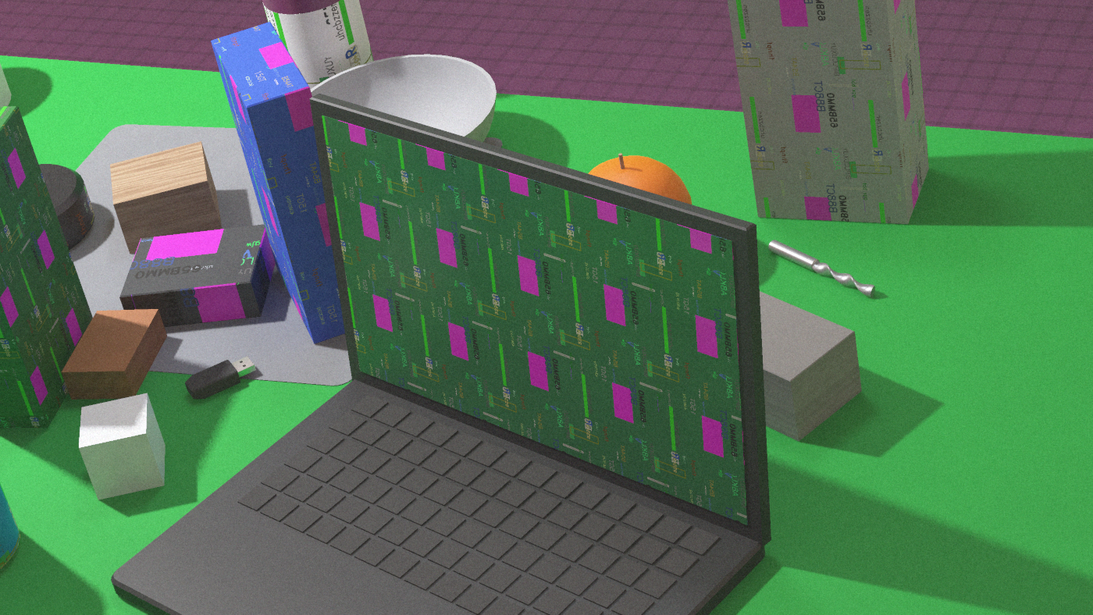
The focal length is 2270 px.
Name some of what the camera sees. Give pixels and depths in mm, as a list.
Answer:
- box (283, 168): 1367 mm

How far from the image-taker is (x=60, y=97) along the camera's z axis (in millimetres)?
1775

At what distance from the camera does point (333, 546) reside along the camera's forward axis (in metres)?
1.254

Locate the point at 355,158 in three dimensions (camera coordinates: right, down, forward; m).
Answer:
(-0.108, -0.084, 1.285)

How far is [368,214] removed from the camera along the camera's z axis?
130.0cm

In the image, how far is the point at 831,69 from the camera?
138.4cm

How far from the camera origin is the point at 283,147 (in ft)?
4.463

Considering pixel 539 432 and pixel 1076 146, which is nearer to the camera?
pixel 539 432

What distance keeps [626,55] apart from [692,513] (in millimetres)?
2181

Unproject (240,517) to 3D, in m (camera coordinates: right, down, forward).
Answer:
(-0.174, 0.119, 1.290)

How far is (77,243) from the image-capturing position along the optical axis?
62.44 inches

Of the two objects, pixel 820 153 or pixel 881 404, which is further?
pixel 820 153

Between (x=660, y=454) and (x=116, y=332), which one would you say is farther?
(x=116, y=332)

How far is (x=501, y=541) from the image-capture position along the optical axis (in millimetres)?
1233

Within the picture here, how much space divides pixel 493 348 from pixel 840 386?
19.8 cm

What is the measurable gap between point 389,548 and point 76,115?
0.637m

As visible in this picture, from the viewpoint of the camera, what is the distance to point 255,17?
3.661 meters

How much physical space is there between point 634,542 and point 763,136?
13.01 inches
